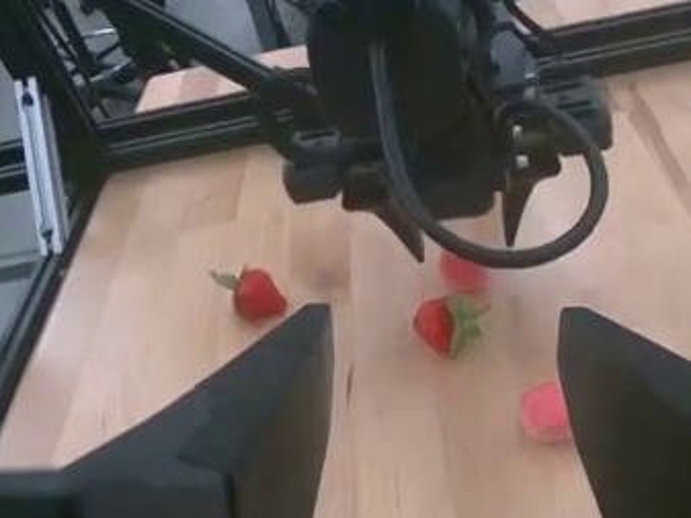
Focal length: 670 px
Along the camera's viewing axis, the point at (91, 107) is 0.643 m out.
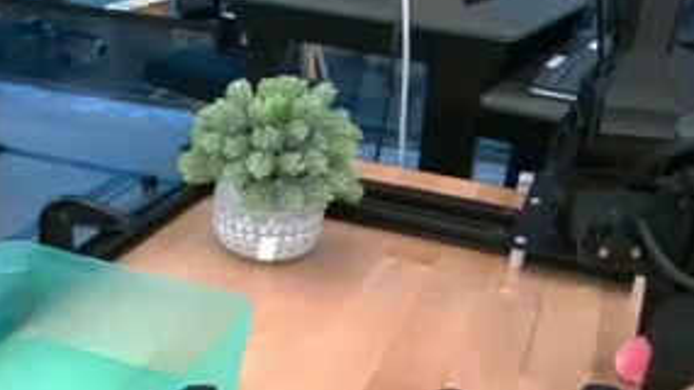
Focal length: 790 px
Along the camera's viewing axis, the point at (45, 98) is 4.165 m out.
